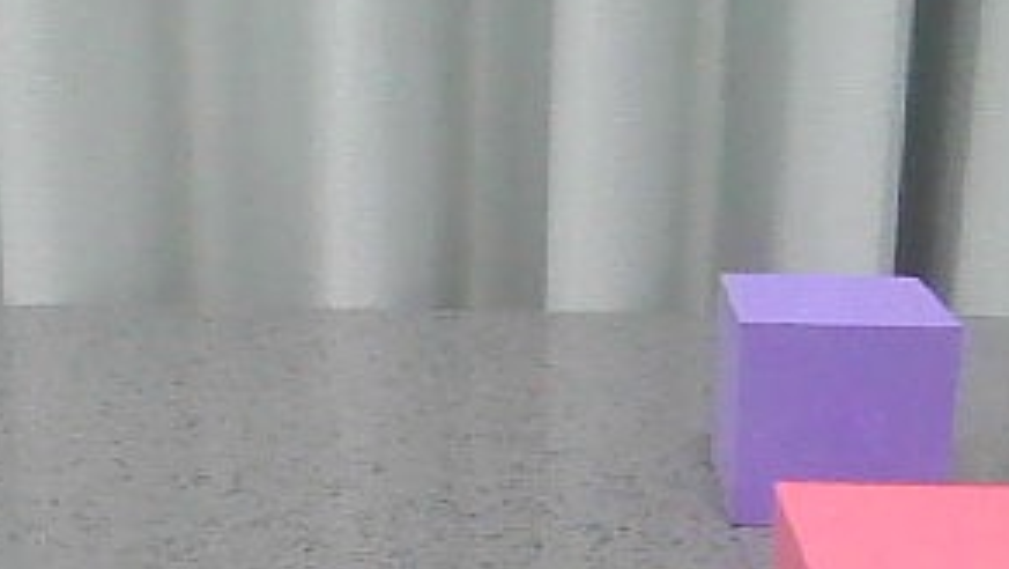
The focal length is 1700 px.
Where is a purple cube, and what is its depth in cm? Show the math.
Pixel: (840, 369)
Endpoints: (716, 398), (955, 398)
Apparent size = 955 - 716 = 239 px
True size ≈ 6.5 cm
Depth = focal length * true size / apparent size = 1700 * 6.5 / 239 = 46.2 cm
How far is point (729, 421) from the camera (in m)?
0.479
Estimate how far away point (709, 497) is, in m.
0.498
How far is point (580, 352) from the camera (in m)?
0.653
